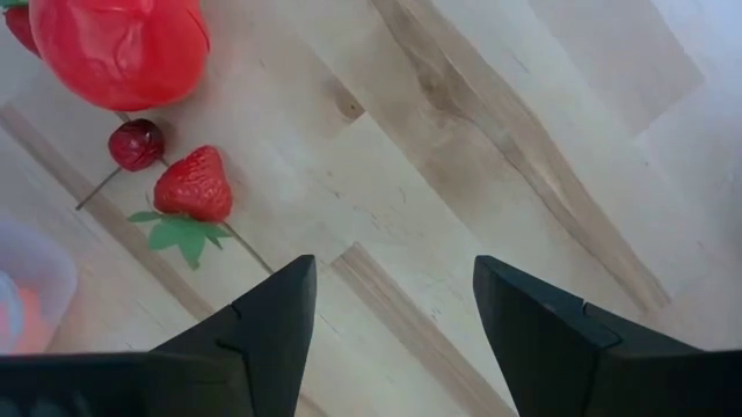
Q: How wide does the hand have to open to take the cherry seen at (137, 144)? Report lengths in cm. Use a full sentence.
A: The span of the cherry seen at (137, 144) from edge to edge is 2.2 centimeters.
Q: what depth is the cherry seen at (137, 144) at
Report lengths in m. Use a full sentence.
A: Measured from the camera, the cherry seen at (137, 144) is 0.159 meters away.
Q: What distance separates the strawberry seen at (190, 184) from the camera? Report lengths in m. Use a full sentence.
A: In camera coordinates, the strawberry seen at (190, 184) has a depth of 0.153 meters.
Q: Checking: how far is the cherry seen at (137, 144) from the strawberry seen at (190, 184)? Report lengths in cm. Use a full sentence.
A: Measured point to point, the cherry seen at (137, 144) and the strawberry seen at (190, 184) are 3.2 centimeters apart.
